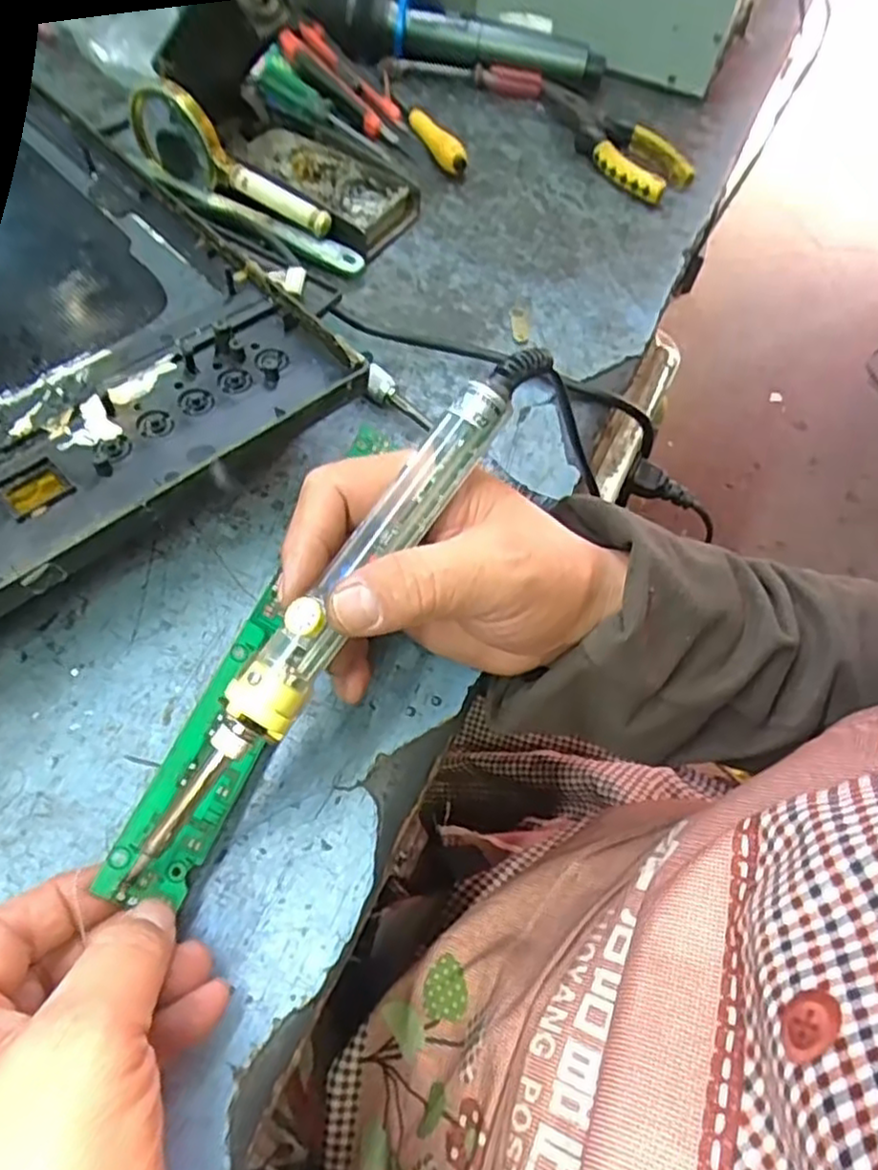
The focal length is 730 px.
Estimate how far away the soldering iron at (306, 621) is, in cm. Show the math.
Edges: (526, 349), (117, 900)
Actual size across the line of sight ~ 23.7 cm
Size in the image = sqrt((526 - 117)**2 + (900 - 349)**2) = 686 px
Distance = focal length * actual size / size in the image = 730 * 23.7 / 686 = 25.2 cm
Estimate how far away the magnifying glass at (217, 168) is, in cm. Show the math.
Edges: (141, 85), (320, 238)
Actual size across the line of sight ~ 14.5 cm
Size in the image = sqrt((320 - 141)**2 + (238 - 85)**2) = 235 px
Distance = focal length * actual size / size in the image = 730 * 14.5 / 235 = 45.0 cm
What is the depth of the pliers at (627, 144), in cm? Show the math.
Edges: (543, 80), (667, 188)
Actual size across the line of sight ~ 12.7 cm
Size in the image = sqrt((667 - 543)**2 + (188 - 80)**2) = 164 px
Distance = focal length * actual size / size in the image = 730 * 12.7 / 164 = 56.5 cm
